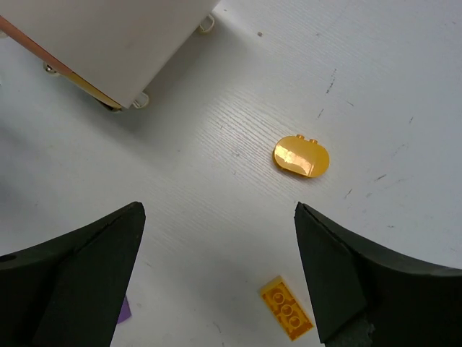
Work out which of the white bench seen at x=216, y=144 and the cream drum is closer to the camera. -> cream drum
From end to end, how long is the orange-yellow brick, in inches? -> 2.6
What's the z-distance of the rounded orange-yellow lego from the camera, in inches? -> 12.6
